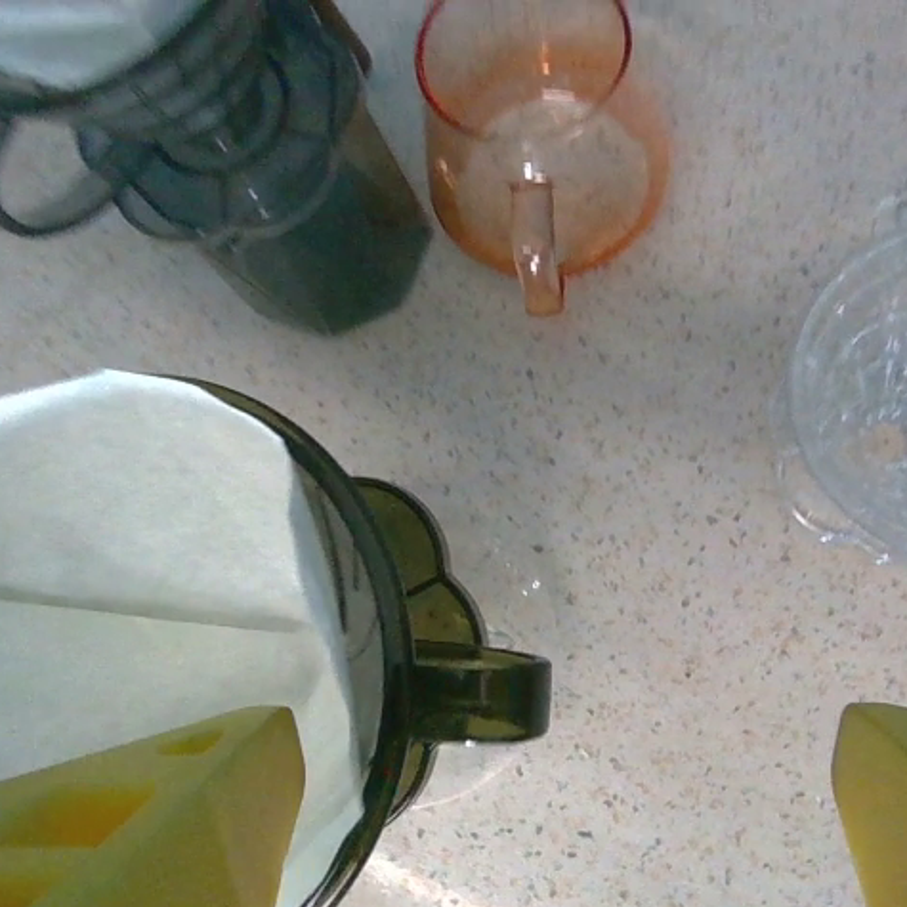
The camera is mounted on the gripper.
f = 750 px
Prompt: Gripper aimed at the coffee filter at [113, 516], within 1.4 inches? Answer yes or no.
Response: No

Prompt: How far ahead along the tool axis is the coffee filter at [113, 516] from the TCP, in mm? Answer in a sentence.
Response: Along the gripper's pointing direction, the coffee filter at [113, 516] lies ahead of the fingertips by 52 millimetres.

